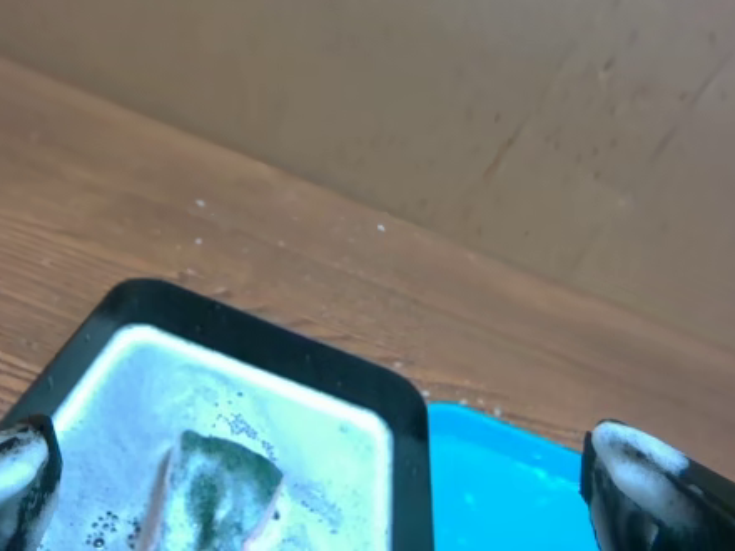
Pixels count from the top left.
Is it an upward or downward move in the gripper's image to point at the sponge?
Answer:
Down.
